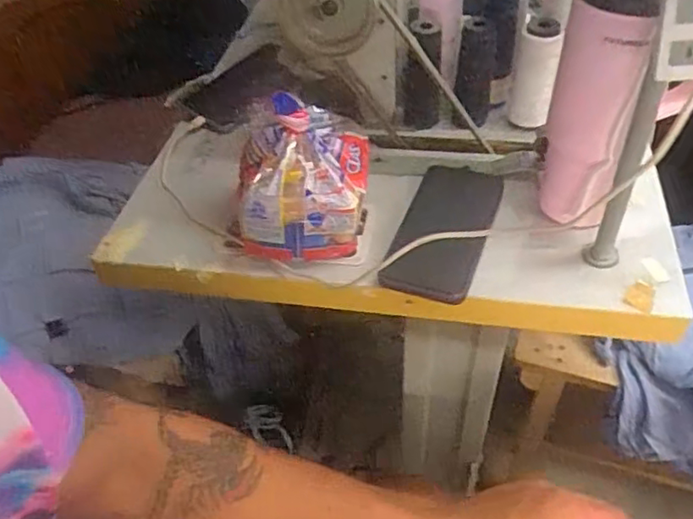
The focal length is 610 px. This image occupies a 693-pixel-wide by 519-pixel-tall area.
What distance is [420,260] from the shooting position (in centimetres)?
51.8

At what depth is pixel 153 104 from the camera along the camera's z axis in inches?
44.64

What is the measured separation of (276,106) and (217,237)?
14.7 centimetres

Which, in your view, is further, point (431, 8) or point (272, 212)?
point (431, 8)

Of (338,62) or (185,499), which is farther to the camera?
(338,62)

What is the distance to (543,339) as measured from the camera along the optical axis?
32.03 inches

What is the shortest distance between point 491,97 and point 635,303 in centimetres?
29.4

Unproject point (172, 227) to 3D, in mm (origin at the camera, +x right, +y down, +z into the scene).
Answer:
(-171, -31, 595)

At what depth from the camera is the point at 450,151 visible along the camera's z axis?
25.85 inches

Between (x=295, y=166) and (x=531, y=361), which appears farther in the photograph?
(x=531, y=361)

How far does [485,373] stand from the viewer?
73.7 centimetres

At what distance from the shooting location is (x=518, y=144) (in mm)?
648

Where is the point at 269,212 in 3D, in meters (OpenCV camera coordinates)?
(-0.067, -0.041, 0.524)

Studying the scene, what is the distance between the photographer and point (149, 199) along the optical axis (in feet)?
2.04

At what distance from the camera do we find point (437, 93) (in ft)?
2.17

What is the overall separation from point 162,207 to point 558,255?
1.272ft

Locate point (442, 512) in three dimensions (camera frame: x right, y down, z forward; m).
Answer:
(0.071, 0.187, 0.452)

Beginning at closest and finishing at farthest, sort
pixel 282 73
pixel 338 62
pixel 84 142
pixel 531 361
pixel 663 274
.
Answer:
pixel 663 274 → pixel 338 62 → pixel 282 73 → pixel 531 361 → pixel 84 142

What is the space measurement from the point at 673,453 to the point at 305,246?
55.3cm

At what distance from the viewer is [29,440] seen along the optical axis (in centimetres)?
31.1

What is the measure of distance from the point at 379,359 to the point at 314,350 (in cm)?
13.1

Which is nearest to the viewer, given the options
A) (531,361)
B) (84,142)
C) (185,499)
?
(185,499)

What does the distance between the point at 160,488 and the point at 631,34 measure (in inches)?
17.82
